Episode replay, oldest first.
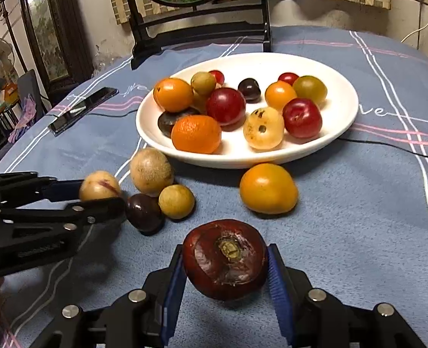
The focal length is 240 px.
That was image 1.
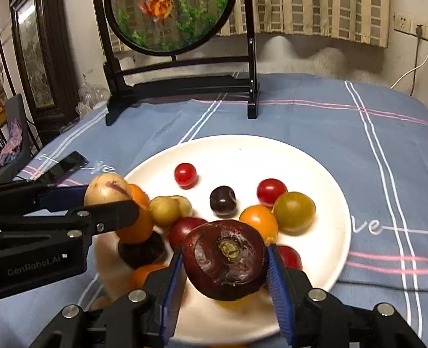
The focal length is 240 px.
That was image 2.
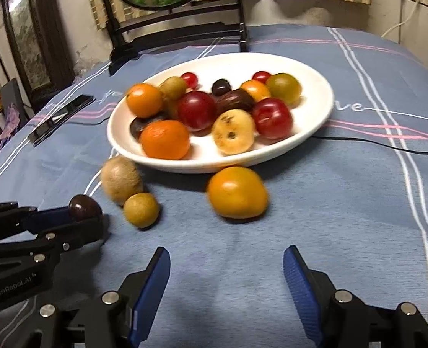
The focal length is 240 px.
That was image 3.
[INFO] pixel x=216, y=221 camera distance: 17 cm.
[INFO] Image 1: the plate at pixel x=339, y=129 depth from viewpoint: 17 cm.
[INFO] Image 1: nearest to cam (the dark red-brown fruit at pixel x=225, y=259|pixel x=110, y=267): The dark red-brown fruit at pixel x=225, y=259.
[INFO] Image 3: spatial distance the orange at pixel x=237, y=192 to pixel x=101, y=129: 25 cm.
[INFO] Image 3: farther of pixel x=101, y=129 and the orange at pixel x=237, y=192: Pixel x=101, y=129.
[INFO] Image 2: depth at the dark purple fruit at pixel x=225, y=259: 10 cm.
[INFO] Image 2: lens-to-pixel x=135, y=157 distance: 37 cm.
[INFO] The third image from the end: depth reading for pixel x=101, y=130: 33 cm.
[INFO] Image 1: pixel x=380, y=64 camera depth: 32 cm.
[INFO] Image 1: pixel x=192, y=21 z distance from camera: 110 cm.
